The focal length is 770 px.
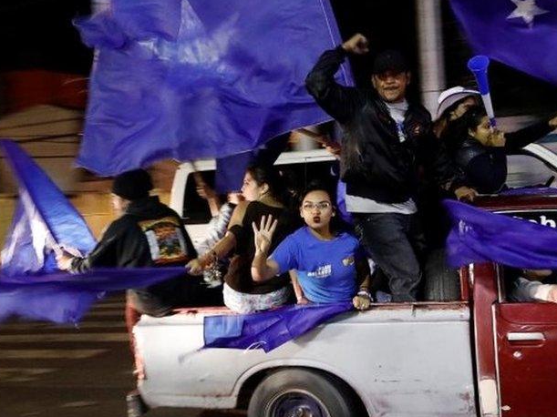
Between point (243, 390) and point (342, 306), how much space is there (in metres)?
0.88

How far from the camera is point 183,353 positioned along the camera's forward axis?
15.2 ft

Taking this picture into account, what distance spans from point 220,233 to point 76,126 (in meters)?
22.3

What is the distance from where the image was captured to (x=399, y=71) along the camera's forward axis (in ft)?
14.9

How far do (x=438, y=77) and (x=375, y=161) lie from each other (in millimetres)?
4437

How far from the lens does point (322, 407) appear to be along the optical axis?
14.5 feet

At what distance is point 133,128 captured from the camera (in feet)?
16.0

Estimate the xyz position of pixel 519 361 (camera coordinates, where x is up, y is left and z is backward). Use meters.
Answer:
(-0.79, -1.24, -3.89)

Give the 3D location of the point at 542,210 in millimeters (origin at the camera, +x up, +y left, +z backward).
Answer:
(-12, -1441, -4120)

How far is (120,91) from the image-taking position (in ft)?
16.2

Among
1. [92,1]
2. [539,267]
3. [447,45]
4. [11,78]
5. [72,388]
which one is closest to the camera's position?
[539,267]

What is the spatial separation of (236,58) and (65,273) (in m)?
1.67

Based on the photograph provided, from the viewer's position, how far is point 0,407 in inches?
269

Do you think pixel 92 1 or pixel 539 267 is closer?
pixel 539 267

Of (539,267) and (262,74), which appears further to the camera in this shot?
(262,74)

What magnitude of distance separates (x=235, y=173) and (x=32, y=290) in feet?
5.31

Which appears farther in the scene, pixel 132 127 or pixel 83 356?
pixel 83 356

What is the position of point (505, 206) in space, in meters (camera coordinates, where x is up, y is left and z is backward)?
(0.01, -1.25, -4.17)

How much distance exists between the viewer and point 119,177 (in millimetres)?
5039

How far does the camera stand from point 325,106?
4.40 metres

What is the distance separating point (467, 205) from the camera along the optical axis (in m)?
4.01

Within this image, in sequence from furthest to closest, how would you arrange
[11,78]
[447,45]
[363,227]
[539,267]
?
[11,78], [447,45], [363,227], [539,267]

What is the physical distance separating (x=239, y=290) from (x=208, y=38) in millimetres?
1584
